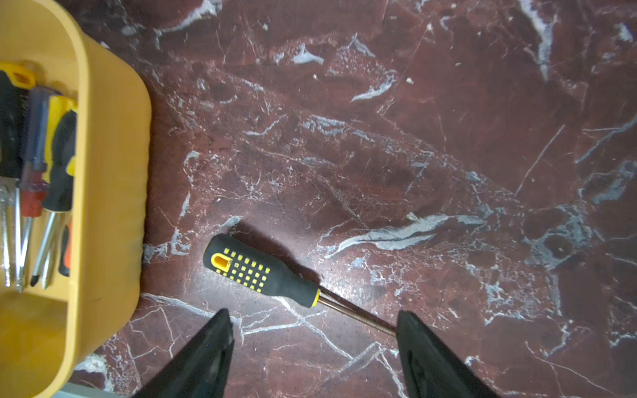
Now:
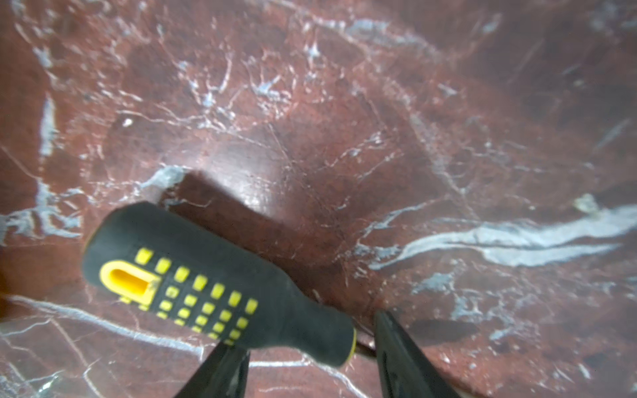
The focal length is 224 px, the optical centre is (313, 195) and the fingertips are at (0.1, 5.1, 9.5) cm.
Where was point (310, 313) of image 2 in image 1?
[295, 277]
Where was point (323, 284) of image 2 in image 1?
[303, 269]
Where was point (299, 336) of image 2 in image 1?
[290, 287]
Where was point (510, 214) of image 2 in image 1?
[381, 224]
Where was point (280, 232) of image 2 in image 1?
[281, 243]
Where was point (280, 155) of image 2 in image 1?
[280, 207]
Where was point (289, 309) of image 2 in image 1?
[284, 274]
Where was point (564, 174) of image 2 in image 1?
[397, 205]
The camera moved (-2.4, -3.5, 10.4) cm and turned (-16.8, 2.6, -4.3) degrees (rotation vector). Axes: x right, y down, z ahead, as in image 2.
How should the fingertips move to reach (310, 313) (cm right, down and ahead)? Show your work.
Same point in image 1: (295, 277)
Lens distortion: small
With the camera's turn undone = (295, 277) rotated by (16.8, -2.6, 4.3) degrees = (283, 206)
Shift in y = 206 - 313 = -107 px
Pixels from centre = 206 - 195 = 11 px
Depth = (focal length * move down - pixels from centre * move ahead) / shift = (224 * (-3.5) - 11 * 10.4) / (-107) = (-784 - 114.4) / (-107) = -898.4 / (-107) = 8.4 cm
Right of the camera: about -0.1 cm
Down from the camera: about 4.1 cm
From the fingertips = (right, down, depth) - fingertips = (-0.1, 4.1, 8.4) - (0.1, 5.1, 9.5) = (-0.2, -1.0, -1.1) cm
Between the fingers? maybe
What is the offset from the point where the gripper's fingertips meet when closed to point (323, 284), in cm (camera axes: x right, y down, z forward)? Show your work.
Same point in image 1: (303, 269)
Lens distortion: small
With the camera's turn undone = (303, 269) rotated by (16.8, -2.6, 4.3) degrees = (291, 200)
Shift in y = 200 - 284 = -84 px
Pixels from centre = 200 - 195 = 5 px
Depth = (focal length * move down - pixels from centre * move ahead) / shift = (224 * (-3.5) - 5 * 10.4) / (-84) = (-784 - 52) / (-84) = -836 / (-84) = 10.0 cm
Right of the camera: about 0.5 cm
Down from the camera: about 3.7 cm
From the fingertips = (right, down, depth) - fingertips = (0.5, 3.7, 10.0) - (0.1, 5.1, 9.5) = (0.4, -1.4, 0.5) cm
Between the fingers? maybe
